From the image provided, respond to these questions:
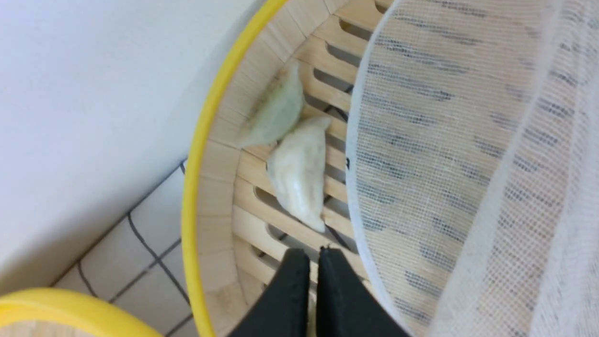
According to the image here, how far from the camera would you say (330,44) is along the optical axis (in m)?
0.237

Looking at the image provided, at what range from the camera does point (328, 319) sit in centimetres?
8.8

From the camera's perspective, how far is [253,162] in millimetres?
245

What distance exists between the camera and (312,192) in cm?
21.8

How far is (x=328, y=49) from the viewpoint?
0.238 m

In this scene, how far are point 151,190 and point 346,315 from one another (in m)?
0.207

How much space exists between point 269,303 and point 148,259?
19.2 centimetres

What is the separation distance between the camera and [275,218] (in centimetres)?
23.9

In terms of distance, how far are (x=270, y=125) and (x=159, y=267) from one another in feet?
0.352

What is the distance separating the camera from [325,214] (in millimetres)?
227

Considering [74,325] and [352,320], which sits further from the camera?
[74,325]

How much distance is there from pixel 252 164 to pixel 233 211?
0.095 feet

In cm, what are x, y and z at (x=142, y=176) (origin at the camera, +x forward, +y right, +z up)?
(24.1, -8.7, -0.4)

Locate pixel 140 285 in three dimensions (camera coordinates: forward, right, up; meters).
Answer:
(0.256, -0.093, -0.069)

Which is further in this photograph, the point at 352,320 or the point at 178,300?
the point at 178,300

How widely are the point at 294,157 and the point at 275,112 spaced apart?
0.098ft

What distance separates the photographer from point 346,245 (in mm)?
225

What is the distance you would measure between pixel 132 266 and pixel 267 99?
12.8 cm

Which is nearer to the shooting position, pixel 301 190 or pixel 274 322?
pixel 274 322

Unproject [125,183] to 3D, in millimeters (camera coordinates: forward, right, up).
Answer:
(235, -94, -8)

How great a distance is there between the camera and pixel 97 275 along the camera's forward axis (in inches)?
10.32
